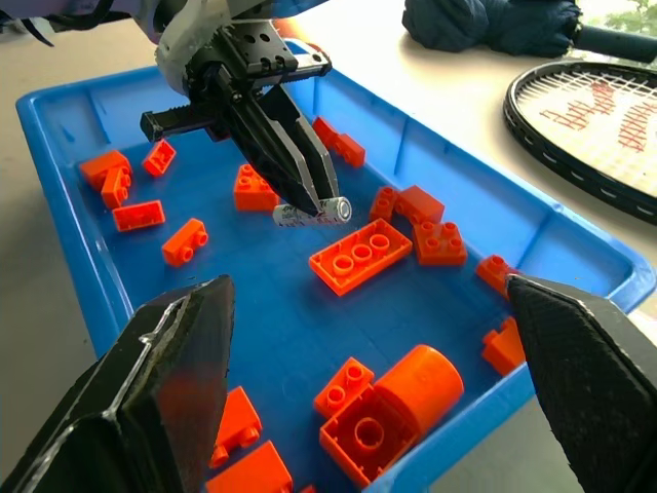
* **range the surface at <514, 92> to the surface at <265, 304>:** 328mm.
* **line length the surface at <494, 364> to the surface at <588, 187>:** 186mm.
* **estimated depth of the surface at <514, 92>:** 395mm.
